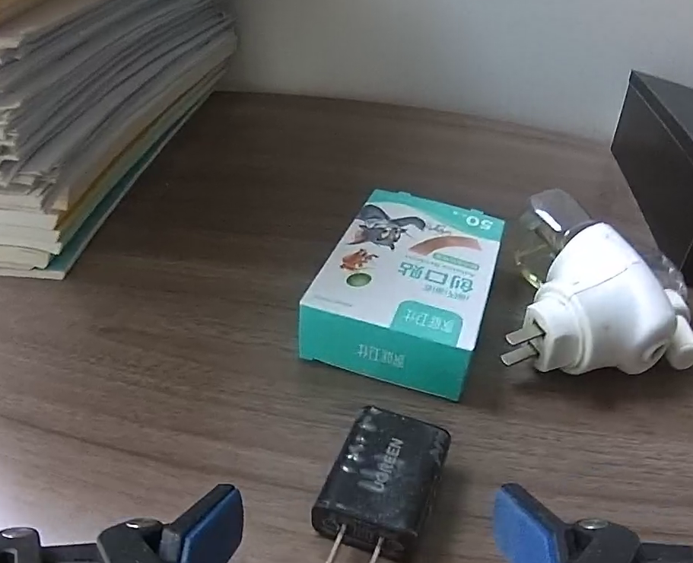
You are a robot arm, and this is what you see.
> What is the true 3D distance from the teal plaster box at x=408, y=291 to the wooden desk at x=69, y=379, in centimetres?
15.2 cm
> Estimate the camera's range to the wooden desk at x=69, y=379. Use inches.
8.9 in
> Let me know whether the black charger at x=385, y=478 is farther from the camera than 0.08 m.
yes
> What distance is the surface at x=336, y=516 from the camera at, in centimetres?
16.5 cm
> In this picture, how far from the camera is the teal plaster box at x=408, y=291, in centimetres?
23.1 cm
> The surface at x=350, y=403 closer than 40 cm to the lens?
yes
